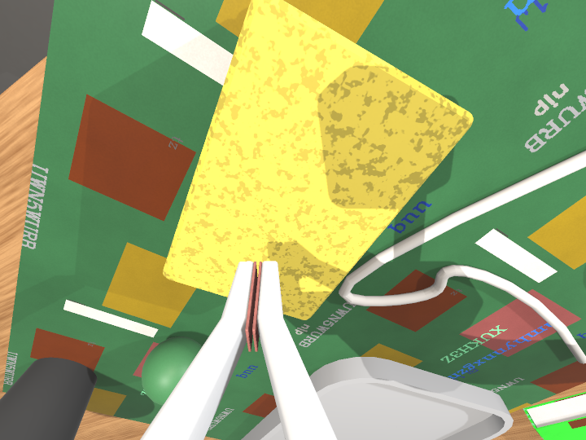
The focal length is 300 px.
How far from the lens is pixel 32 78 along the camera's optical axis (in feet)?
0.388

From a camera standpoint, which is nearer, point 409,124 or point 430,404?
point 409,124

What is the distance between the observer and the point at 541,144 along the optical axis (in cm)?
13.4

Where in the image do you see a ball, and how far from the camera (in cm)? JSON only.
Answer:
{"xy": [168, 367], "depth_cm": 18.8}

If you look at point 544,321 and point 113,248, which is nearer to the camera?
point 113,248

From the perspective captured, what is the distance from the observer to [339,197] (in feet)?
0.348

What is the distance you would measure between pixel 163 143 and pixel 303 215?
7.4cm

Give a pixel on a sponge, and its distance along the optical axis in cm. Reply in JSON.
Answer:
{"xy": [305, 158], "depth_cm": 9.7}

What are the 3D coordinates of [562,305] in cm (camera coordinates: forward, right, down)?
(20.0, 18.1, 5.8)

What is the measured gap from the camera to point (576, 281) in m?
0.186

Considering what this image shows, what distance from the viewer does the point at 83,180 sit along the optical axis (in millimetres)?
144

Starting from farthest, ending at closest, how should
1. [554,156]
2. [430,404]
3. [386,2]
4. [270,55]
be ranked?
[430,404] → [554,156] → [386,2] → [270,55]

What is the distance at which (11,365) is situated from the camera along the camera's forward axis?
0.798 feet

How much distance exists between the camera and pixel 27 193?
149 mm

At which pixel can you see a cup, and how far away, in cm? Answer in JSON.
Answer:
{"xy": [46, 401], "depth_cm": 21.2}

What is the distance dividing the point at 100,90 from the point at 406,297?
0.631 ft

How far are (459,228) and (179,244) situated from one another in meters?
0.142

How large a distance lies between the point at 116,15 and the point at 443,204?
0.161 meters

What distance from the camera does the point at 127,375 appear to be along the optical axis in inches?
9.95

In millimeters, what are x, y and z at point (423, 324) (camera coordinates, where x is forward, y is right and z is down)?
(212, 93, 74)
